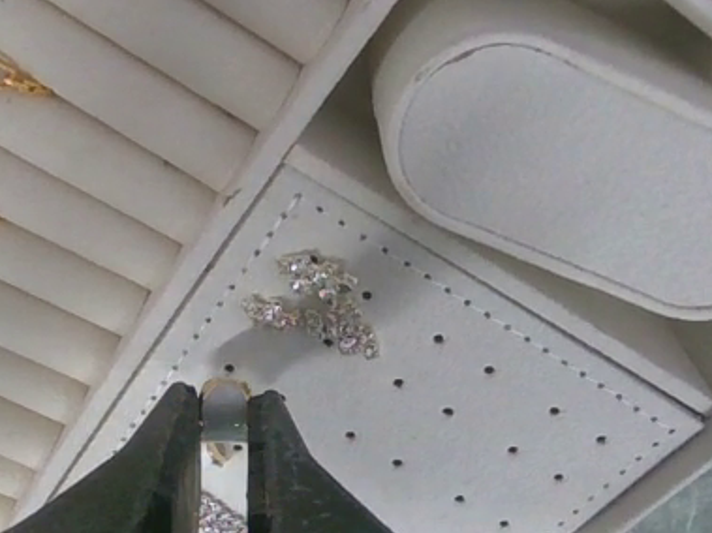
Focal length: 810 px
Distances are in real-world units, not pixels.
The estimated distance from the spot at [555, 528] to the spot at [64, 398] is one hundred seven millimetres.
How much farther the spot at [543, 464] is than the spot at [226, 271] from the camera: twenty-two millimetres.
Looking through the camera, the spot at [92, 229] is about one hundred forty-six millimetres away.
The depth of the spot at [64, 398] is one hundred sixty-four millimetres.
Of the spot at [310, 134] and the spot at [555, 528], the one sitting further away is the spot at [555, 528].
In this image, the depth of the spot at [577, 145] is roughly one hundred twenty-four millimetres.
